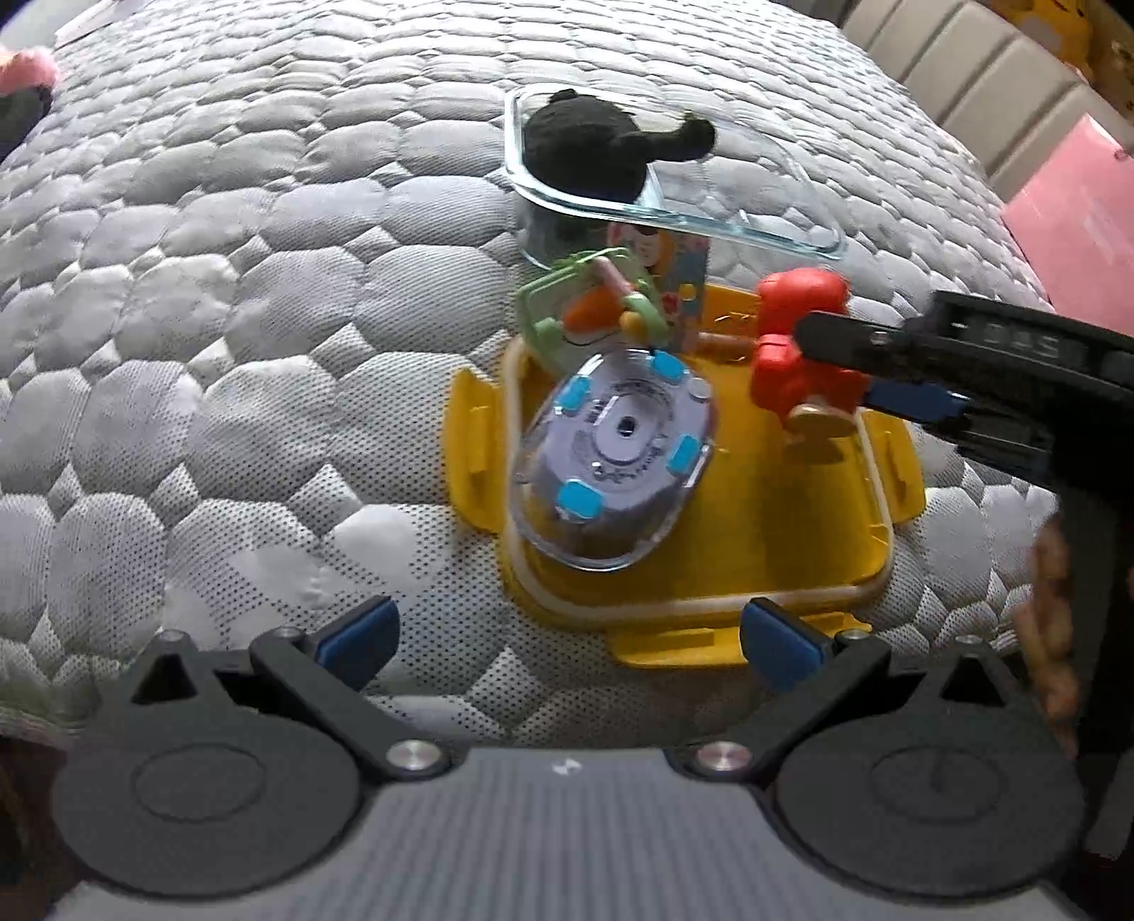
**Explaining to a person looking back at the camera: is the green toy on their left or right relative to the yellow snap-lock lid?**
Right.

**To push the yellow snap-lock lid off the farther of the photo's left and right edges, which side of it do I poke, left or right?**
Right.

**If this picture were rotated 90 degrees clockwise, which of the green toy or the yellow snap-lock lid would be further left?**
The yellow snap-lock lid.

